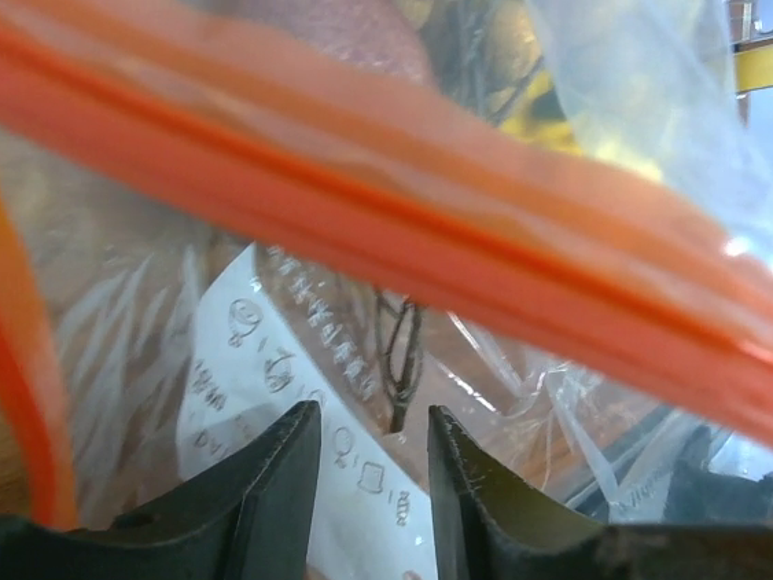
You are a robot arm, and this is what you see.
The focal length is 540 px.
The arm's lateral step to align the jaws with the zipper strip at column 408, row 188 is 1.1 cm right.
